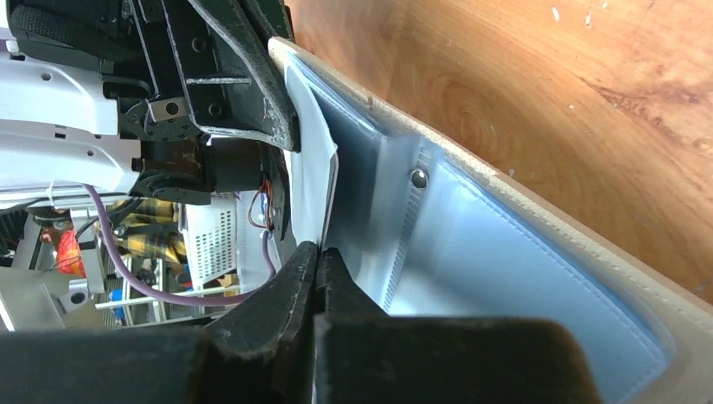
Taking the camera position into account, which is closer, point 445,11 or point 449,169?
point 449,169

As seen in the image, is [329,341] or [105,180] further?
[105,180]

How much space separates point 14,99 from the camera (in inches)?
10.79

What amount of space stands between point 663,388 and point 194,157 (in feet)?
1.392

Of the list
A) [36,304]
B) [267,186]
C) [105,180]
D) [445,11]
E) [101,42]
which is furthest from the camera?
[36,304]

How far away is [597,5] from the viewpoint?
10.3 centimetres

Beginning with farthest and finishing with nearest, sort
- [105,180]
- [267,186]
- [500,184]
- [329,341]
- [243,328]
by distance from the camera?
[267,186] > [105,180] > [500,184] > [243,328] > [329,341]

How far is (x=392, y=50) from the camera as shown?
201 mm

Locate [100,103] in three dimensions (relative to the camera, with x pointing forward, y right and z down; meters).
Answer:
(0.286, -0.177, -0.068)

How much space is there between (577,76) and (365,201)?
6.6 cm

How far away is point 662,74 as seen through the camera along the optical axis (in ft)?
0.297

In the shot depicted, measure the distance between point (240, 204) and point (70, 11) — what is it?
64.9 cm

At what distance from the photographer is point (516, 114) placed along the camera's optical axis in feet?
0.426

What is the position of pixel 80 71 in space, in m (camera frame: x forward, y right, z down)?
(0.275, -0.184, -0.087)

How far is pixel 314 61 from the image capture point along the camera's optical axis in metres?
0.143

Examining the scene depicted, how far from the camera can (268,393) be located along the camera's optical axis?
52 mm

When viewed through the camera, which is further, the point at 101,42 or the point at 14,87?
the point at 14,87

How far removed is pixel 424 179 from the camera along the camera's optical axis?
122 millimetres

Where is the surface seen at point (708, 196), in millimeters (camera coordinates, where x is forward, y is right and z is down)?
(85, 67, -1)

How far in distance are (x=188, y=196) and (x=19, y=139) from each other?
0.154 metres

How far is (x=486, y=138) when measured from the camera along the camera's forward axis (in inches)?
5.66

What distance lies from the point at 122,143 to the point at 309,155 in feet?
1.035
